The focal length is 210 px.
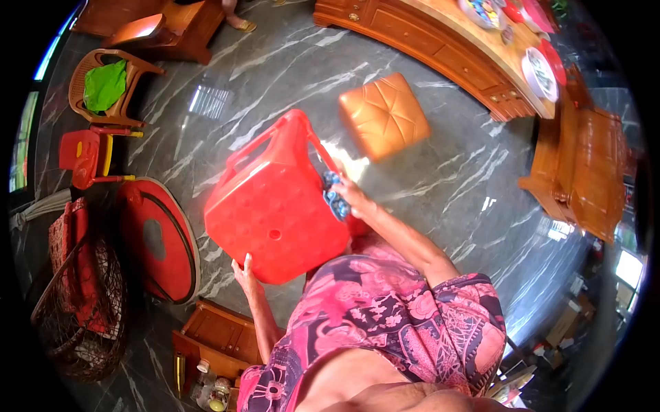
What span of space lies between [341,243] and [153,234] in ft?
5.34

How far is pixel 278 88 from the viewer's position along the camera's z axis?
110.7 centimetres

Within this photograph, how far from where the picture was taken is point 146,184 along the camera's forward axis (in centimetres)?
119.4

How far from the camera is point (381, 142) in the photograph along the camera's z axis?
837 millimetres

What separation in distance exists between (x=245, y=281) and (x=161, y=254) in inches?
58.42

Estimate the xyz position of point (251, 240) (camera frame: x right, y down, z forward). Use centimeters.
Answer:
(-19.2, 8.3, 49.6)

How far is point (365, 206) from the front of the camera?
449mm

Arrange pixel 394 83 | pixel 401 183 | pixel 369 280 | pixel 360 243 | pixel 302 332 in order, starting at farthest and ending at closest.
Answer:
pixel 401 183
pixel 394 83
pixel 360 243
pixel 369 280
pixel 302 332

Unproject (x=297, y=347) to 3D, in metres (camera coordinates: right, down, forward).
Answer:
(-0.045, 0.198, 0.247)

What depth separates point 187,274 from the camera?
1.31 metres

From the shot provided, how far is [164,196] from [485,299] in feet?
5.74

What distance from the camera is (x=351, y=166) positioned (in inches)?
150.32

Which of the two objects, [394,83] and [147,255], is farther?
[147,255]

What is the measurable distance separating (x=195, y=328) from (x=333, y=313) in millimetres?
1441

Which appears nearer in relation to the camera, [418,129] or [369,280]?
[369,280]

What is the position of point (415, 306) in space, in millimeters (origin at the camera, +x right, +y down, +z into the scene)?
(123, 143, 261)

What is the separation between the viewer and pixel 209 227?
466 mm

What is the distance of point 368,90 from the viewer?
2.636 feet

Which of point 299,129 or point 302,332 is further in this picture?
point 299,129

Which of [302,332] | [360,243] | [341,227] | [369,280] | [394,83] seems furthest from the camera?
[394,83]

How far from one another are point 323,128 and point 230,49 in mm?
968

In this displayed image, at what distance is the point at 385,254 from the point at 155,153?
1.71 m

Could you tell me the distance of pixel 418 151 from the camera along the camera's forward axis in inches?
46.46
